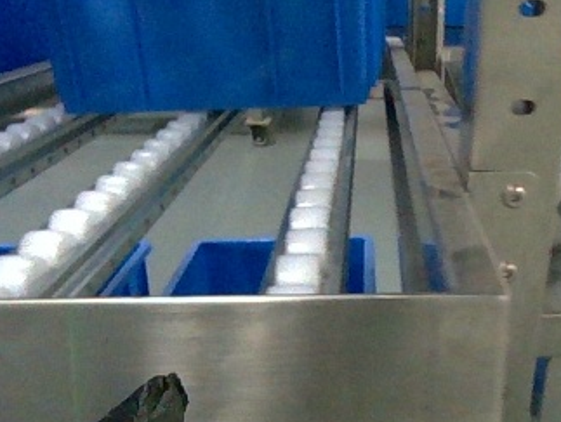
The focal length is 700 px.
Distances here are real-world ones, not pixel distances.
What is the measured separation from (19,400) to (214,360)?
0.253 ft

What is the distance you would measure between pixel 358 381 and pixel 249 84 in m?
0.490

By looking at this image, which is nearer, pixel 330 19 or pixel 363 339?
pixel 363 339

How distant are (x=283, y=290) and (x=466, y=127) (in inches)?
5.10

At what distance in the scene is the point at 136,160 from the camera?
0.562 m

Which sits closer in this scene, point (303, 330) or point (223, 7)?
point (303, 330)

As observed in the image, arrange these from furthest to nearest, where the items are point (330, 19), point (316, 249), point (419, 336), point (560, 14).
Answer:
point (330, 19) → point (316, 249) → point (560, 14) → point (419, 336)

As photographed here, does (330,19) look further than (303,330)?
Yes

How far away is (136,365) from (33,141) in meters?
0.469

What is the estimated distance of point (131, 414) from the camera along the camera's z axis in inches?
3.53

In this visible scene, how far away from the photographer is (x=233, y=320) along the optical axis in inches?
10.28

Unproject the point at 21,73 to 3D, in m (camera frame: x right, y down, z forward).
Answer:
(-0.292, -0.156, 0.871)

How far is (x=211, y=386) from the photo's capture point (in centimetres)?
27.1

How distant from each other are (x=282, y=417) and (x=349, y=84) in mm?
473

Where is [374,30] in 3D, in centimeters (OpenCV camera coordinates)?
(9.5, -18.2, 70.9)

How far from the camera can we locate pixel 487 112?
339mm

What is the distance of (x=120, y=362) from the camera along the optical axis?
0.272m

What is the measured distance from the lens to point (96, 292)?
1.393ft

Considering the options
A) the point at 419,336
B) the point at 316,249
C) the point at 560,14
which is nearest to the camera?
the point at 419,336

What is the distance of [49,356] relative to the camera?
275 millimetres

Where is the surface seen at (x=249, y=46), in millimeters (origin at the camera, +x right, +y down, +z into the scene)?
(-28, -158, 697)

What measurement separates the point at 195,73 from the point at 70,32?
0.402ft

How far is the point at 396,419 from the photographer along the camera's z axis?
10.51 inches
